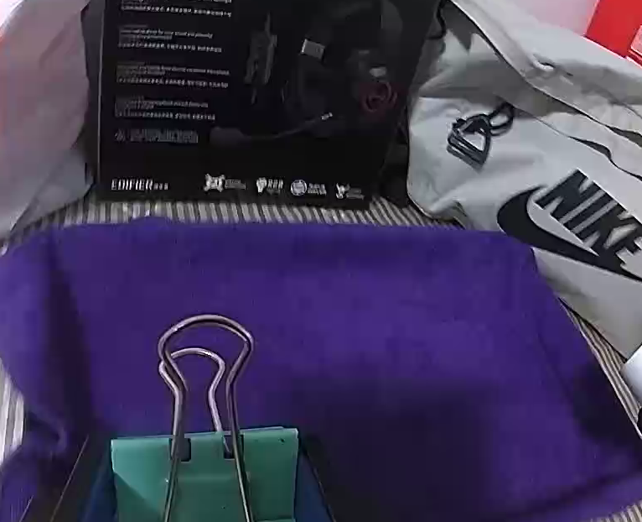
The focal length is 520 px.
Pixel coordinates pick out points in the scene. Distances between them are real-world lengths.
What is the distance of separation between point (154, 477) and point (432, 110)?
0.353 meters

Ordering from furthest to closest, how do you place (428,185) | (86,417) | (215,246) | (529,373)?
(428,185), (529,373), (215,246), (86,417)

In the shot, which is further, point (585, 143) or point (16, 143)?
point (585, 143)

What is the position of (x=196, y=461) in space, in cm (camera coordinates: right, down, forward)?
(-2.5, 4.2, 10.1)

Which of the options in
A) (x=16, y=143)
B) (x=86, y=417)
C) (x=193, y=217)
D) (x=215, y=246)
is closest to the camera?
(x=86, y=417)

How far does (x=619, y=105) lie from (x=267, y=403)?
1.149ft

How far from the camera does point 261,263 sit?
12.04 inches

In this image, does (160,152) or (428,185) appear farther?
(428,185)

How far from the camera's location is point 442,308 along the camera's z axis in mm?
340

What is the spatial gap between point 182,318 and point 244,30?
175 mm

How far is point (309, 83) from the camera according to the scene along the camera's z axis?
32.7 cm

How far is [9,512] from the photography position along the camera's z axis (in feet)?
0.450

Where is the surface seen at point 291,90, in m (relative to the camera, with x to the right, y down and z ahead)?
(-0.016, -0.112, 0.325)

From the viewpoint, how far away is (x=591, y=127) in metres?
0.356

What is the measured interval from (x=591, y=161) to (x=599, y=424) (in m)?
0.186

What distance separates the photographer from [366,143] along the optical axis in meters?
0.373

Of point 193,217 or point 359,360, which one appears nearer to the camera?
point 359,360

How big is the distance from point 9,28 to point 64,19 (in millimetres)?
40

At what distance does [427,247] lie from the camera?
347 mm

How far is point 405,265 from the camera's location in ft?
1.130

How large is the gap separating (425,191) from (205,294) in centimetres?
21.3

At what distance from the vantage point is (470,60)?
333 mm

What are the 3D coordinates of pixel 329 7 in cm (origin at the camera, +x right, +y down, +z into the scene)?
(1.2, -15.7, 29.4)
